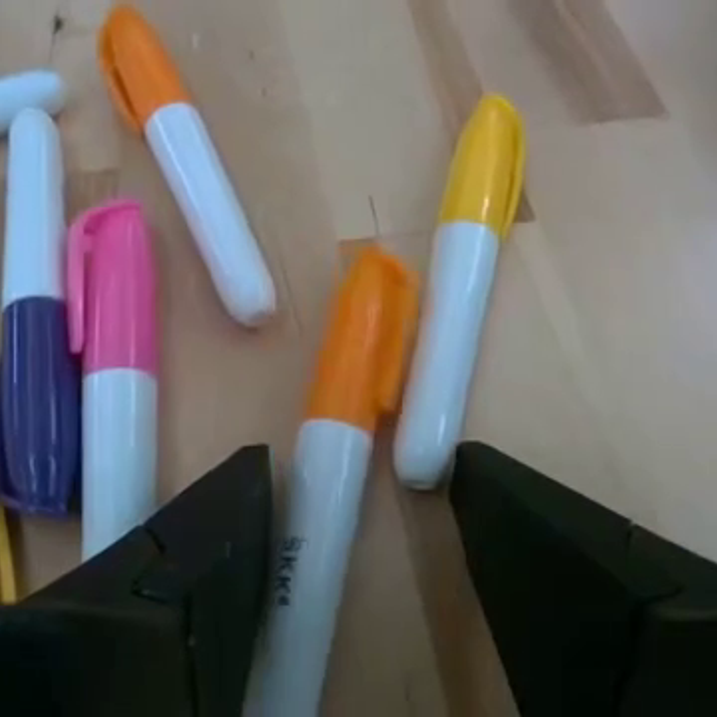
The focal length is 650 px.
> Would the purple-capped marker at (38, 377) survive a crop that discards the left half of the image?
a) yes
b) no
b
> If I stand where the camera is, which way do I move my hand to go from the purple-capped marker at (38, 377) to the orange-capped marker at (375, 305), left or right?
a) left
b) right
b
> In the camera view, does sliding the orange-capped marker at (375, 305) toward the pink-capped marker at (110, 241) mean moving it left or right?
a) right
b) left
b
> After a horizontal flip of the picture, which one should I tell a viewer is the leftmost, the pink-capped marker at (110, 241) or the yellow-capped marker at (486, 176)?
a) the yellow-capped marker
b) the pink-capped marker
a
